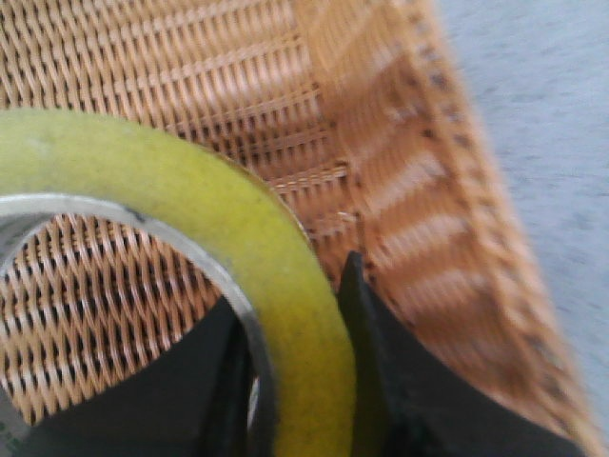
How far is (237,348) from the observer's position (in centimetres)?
8.8

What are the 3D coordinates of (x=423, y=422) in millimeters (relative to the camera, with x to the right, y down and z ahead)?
(16, 29, 63)

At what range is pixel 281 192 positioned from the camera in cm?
20.5

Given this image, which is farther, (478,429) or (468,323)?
(468,323)

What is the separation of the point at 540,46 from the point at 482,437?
222 mm

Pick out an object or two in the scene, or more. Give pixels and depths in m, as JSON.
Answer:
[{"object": "tape", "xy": [285, 275], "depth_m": 0.090}]

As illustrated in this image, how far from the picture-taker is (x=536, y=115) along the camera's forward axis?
0.735ft

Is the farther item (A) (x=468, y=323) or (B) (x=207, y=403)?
(A) (x=468, y=323)

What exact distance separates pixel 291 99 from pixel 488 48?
10.2 centimetres

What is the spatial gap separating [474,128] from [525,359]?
0.074m

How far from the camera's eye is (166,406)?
6.3 cm

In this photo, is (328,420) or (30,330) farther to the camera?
(30,330)

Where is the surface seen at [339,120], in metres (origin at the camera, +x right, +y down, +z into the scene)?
(0.015, -0.038, 0.202)

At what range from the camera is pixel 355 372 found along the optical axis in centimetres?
9.4

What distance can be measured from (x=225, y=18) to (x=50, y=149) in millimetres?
158

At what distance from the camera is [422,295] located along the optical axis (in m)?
0.177

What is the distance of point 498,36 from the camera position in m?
0.232

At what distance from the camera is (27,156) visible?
0.268 feet
